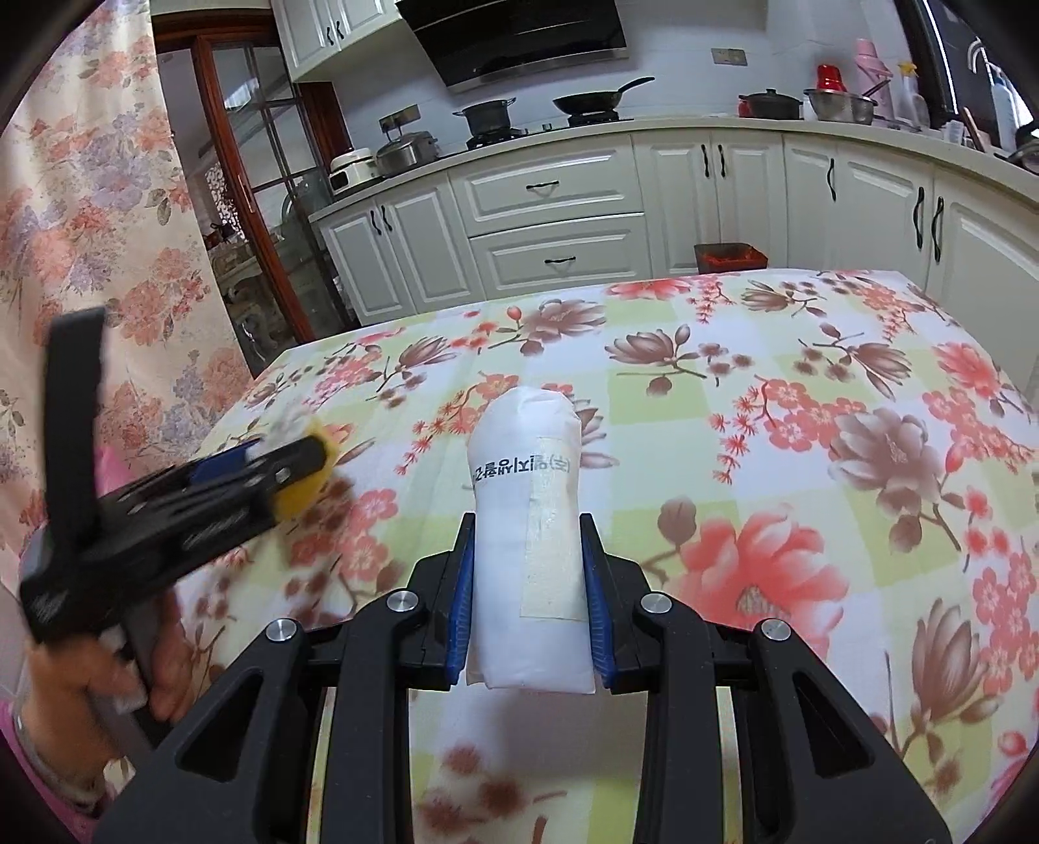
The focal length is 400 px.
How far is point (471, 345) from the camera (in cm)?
32.4
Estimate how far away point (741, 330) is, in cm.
25.2
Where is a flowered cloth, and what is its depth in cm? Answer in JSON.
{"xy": [806, 449], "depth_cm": 16.3}
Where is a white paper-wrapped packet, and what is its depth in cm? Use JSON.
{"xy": [528, 640], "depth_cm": 8.2}
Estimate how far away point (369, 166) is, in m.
1.58
